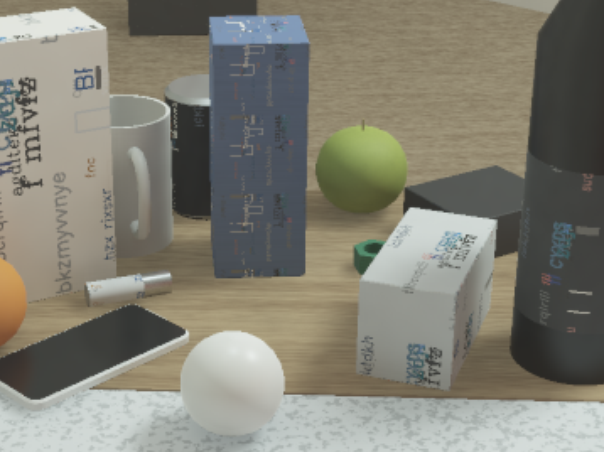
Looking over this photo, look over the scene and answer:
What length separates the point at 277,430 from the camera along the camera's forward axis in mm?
912

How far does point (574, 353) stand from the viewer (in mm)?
959

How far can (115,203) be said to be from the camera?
111.9 cm

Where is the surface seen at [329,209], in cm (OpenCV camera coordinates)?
(2.4, -1.4, 123.5)

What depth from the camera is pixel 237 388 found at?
0.867m

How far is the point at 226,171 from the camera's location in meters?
1.071

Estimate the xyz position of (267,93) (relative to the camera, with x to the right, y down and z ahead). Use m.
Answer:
(-0.026, -0.098, 1.048)

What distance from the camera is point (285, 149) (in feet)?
3.504

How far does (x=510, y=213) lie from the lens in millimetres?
1141

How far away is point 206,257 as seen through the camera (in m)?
1.143

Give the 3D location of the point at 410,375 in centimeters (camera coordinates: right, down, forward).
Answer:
(7.4, 10.2, 96.2)

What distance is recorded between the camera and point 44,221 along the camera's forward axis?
1045 millimetres
